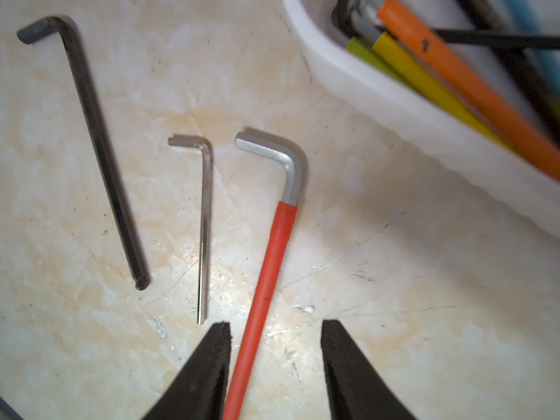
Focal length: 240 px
- How far away from the viewer does the spot at <37, 366> sit (millimetres)? Number only.
= 202
- From where this photo was taken, how far away is the spot at <87, 250> (millimetres)? Number only.
= 187
- How far off is the spot at <87, 250> from the spot at <10, 250> (millimetres)? Number only.
= 76
- Estimate depth: the spot at <62, 90>. Answer in millimetres. Number only.
= 179
- Between the spot at <114, 105> and the spot at <249, 264>, what's the distance (millimetres)? Number only.
= 153
